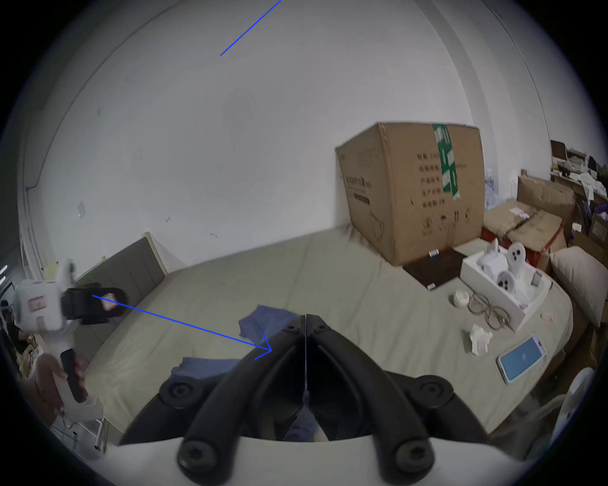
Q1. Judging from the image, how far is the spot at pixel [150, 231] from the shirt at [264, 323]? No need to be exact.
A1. 51 inches

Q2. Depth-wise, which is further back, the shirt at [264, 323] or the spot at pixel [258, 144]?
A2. the spot at pixel [258, 144]

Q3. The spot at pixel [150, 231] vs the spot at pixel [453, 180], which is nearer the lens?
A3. the spot at pixel [453, 180]

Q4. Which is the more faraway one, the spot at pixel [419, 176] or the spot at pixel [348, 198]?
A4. the spot at pixel [348, 198]

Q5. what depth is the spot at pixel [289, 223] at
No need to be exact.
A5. 46 inches

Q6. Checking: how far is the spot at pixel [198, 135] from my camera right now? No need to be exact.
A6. 36 inches

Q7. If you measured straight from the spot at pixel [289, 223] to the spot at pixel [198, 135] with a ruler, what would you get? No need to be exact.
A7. 34 inches

